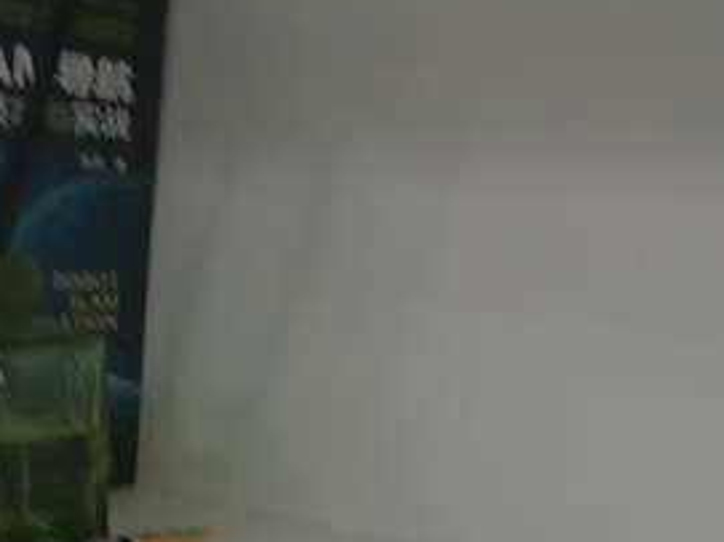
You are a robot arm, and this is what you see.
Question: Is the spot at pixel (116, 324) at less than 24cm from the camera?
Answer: no

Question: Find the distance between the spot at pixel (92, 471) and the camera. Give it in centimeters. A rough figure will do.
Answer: Roughly 40cm from the viewpoint.

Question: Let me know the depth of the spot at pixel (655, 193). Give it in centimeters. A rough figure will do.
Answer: 36cm.

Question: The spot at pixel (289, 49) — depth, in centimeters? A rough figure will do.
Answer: It's 46cm away.

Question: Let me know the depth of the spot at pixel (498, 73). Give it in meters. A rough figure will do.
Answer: I'd estimate 0.40m.

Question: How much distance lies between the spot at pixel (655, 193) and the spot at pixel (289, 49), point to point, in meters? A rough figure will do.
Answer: approx 0.17m

